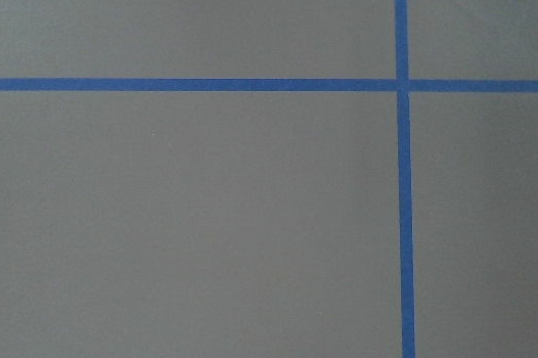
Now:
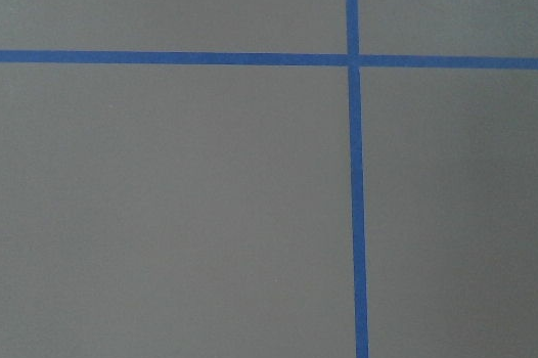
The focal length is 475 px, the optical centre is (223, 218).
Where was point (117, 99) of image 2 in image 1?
[159, 128]
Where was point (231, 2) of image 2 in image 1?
[276, 26]
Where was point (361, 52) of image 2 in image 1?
[411, 77]
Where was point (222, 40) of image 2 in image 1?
[266, 65]
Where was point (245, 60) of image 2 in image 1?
[290, 86]
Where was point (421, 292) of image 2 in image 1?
[472, 326]
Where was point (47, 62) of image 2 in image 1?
[89, 90]
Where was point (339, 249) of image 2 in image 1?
[386, 281]
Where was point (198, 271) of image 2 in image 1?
[241, 303]
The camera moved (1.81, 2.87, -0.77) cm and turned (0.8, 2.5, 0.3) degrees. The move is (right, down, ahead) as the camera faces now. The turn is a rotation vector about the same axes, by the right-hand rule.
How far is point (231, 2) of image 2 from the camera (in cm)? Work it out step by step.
Same point in image 1: (276, 26)
Lens distortion: small
Without the rotation = (276, 26) rotated by (-0.8, -2.5, -0.3) degrees = (254, 34)
Parallax in y = 34 - 2 = 32 px
Pixels from centre = 34 - 218 = -184 px
Depth = (focal length · move down - pixels from centre · move ahead) / parallax = (475 · 2.87 - (-184) · (-0.77)) / 32 = (1363.25 - 141.68) / 32 = 1221.57 / 32 = 38.2 cm
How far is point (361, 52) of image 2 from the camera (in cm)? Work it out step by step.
Same point in image 1: (411, 77)
Lens distortion: small
Without the rotation = (411, 77) rotated by (-0.8, -2.5, -0.3) degrees = (386, 85)
Parallax in y = 85 - 52 = 33 px
Pixels from centre = 85 - 218 = -133 px
Depth = (focal length · move down - pixels from centre · move ahead) / parallax = (475 · 2.87 - (-133) · (-0.77)) / 33 = (1363.25 - 102.41) / 33 = 1260.84 / 33 = 38.2 cm
